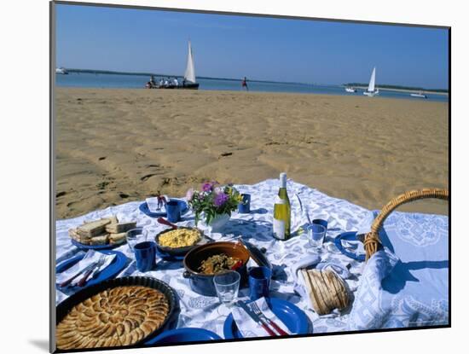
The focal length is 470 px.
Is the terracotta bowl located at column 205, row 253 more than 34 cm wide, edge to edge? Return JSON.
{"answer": false}
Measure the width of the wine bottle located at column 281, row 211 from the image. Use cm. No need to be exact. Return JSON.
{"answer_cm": 6}
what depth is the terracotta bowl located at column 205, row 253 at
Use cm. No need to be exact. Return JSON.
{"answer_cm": 165}
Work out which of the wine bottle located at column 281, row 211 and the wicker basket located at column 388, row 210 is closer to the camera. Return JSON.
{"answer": "wicker basket"}
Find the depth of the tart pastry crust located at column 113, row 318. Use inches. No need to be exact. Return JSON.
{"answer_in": 57}
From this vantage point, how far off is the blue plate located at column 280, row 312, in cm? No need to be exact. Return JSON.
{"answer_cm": 147}
